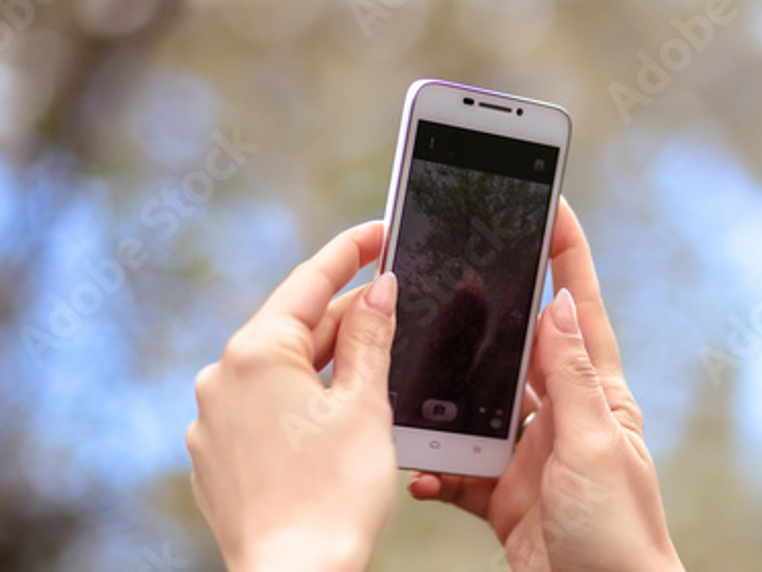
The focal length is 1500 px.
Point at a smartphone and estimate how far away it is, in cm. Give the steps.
Position in the image: (468, 268)
Opposite edges: (448, 472), (481, 88)
Apparent size = sqrt((481 - 448)^2 + (472 - 88)^2) = 385 px
Actual size ≈ 13.8 cm
Distance from the camera = focal length * actual size / apparent size = 1500 * 13.8 / 385 = 53.8 cm
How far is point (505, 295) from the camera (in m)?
0.536
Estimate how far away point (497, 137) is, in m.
0.542
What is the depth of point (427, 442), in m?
0.539
